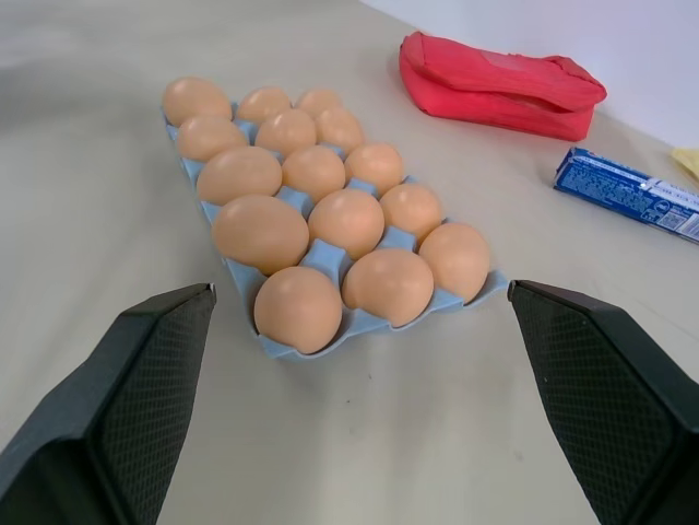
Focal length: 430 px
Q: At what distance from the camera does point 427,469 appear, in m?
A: About 0.181m from the camera.
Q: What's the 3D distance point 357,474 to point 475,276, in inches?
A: Close to 4.6in.
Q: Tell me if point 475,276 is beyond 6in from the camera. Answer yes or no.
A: Yes.
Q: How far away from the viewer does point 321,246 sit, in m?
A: Roughly 0.223m.
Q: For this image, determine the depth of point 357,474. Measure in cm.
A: Approximately 17.5cm.
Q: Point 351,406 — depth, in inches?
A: Its depth is about 7.8in.
